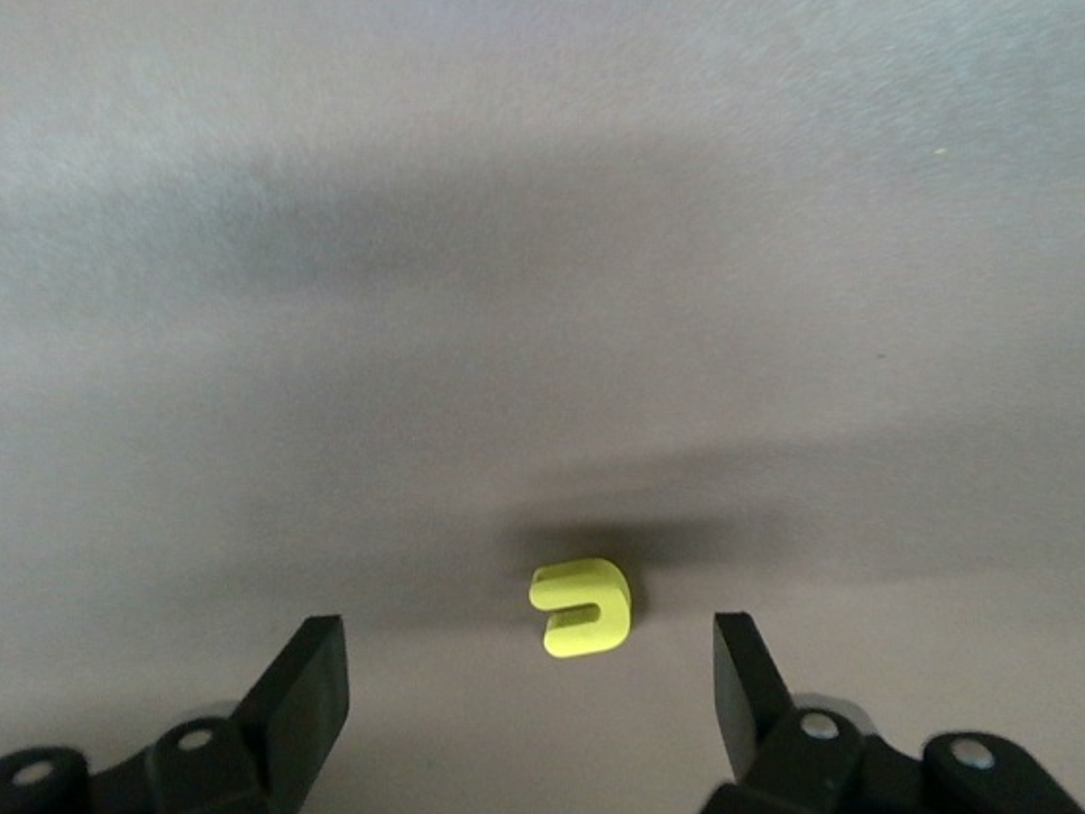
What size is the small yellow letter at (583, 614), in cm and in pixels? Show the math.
Physical size: about 2.5 cm
Edges: (573, 560), (591, 653)
Apparent size = sqrt((591 - 573)^2 + (653 - 560)^2) = 95 px
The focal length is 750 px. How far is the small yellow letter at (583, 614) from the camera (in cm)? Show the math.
Depth = focal length * physical size / apparent size = 750 * 2.5 / 95 = 19.7 cm
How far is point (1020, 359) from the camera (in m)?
0.171
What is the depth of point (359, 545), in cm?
20.0
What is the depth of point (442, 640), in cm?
20.7
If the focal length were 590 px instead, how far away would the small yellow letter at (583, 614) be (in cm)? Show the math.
Depth = focal length * physical size / apparent size = 590 * 2.5 / 95 = 15.5 cm
